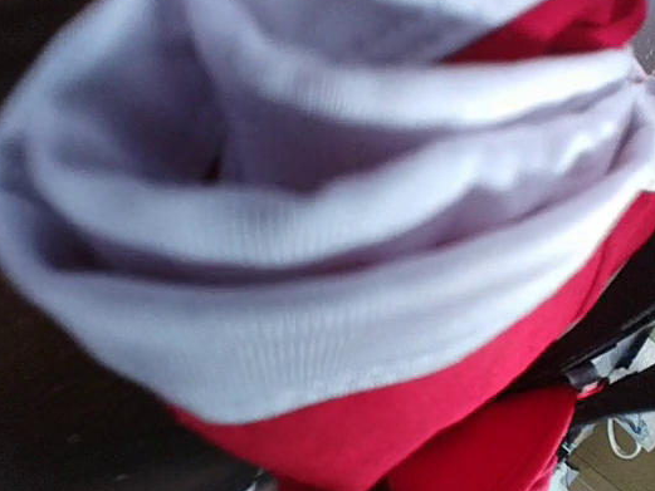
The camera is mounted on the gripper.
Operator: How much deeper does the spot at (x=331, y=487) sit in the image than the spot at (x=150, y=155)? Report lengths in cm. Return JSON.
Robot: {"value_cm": 2.1}
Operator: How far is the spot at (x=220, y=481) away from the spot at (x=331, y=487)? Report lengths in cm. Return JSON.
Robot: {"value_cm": 2.9}
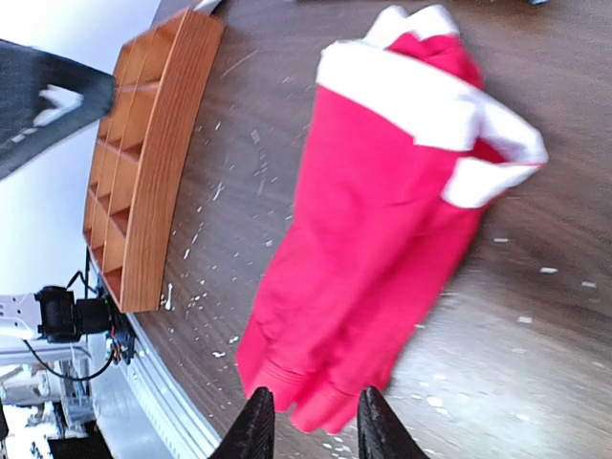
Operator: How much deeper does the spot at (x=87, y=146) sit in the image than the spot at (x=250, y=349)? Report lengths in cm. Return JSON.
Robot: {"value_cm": 33.6}
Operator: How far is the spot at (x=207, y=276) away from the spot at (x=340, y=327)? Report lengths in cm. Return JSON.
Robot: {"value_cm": 18.0}
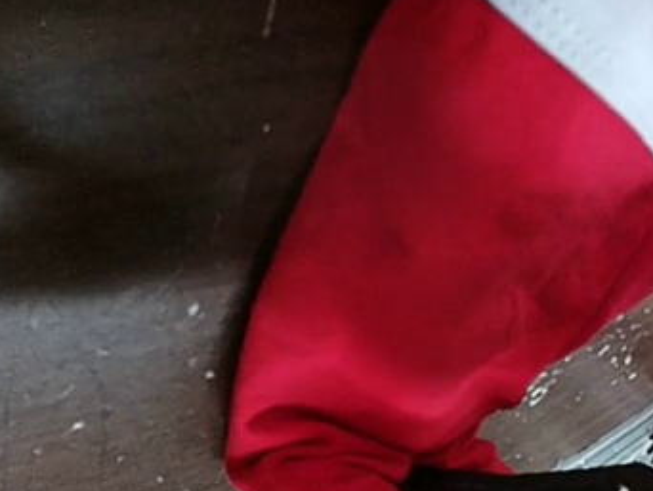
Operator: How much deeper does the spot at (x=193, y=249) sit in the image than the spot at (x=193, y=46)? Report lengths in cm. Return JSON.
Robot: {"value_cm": 2.2}
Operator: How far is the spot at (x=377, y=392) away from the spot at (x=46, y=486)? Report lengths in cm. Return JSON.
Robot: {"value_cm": 7.6}
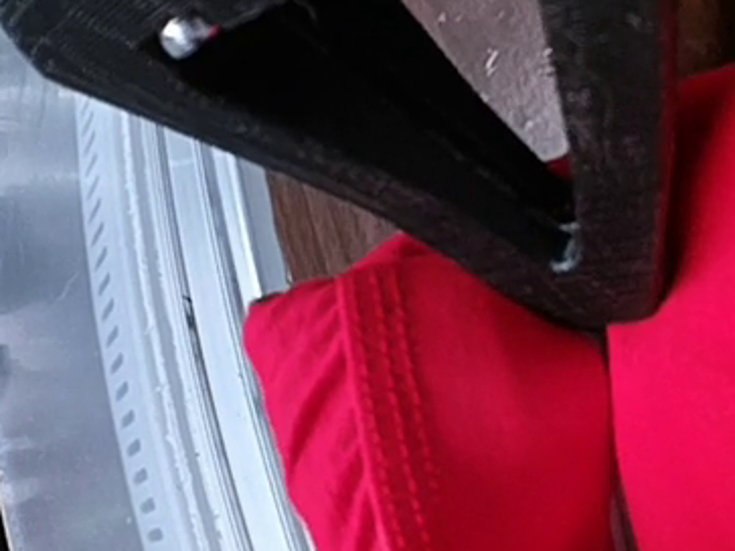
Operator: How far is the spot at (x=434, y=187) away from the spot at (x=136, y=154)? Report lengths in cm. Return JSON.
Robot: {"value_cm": 19.4}
